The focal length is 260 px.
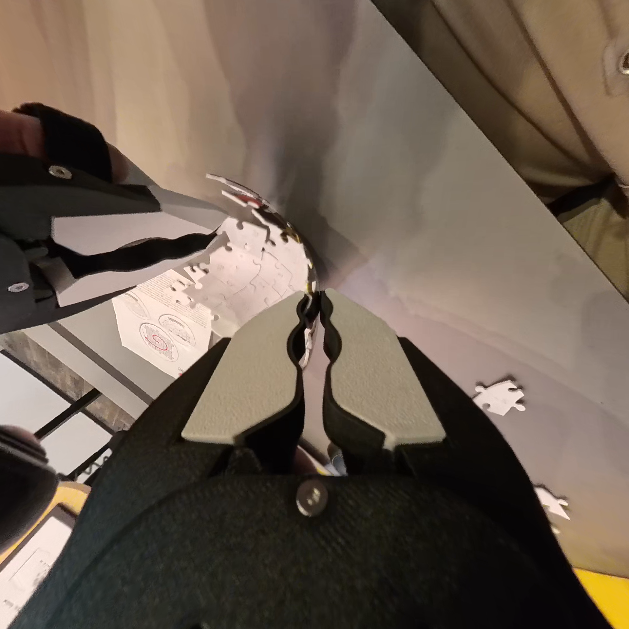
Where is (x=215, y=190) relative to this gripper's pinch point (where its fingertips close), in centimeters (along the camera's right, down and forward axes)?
(-7.4, -8.1, 5.3)

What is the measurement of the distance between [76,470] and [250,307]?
194.5 centimetres

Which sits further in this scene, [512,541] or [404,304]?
[404,304]

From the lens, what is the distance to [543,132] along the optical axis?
140mm

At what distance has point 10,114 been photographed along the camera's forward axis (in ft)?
0.315

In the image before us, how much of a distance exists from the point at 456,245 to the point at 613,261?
0.131m

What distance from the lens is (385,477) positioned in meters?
0.052

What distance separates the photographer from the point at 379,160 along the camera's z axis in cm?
14.6

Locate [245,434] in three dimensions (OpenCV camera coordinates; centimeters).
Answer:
(-1.6, 2.9, 6.3)

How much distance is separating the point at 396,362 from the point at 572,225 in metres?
0.223

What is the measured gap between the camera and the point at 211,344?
1.025 ft

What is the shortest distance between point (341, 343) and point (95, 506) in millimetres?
71

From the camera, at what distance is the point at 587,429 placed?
0.610ft

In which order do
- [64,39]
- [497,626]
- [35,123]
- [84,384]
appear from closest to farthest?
1. [497,626]
2. [35,123]
3. [64,39]
4. [84,384]

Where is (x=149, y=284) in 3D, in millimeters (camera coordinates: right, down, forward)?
(-181, -33, 289)

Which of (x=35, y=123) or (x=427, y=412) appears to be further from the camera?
(x=35, y=123)

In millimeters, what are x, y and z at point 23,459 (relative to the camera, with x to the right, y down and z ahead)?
(-80, 40, 72)

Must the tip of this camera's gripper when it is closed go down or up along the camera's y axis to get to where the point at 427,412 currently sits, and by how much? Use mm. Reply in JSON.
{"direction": "down", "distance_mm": 36}

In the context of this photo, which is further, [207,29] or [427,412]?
[207,29]

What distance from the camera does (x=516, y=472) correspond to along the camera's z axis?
5.6 cm

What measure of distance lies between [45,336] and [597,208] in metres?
0.810

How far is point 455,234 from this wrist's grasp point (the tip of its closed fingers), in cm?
8.8

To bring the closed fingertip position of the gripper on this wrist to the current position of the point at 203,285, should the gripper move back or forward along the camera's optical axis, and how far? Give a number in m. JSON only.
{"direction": "forward", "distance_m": 0.105}

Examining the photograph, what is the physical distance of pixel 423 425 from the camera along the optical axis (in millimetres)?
65

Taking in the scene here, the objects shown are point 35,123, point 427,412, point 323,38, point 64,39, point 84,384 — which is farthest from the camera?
point 84,384

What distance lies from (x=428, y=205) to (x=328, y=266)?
7.5 centimetres

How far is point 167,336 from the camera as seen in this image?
33.9 centimetres
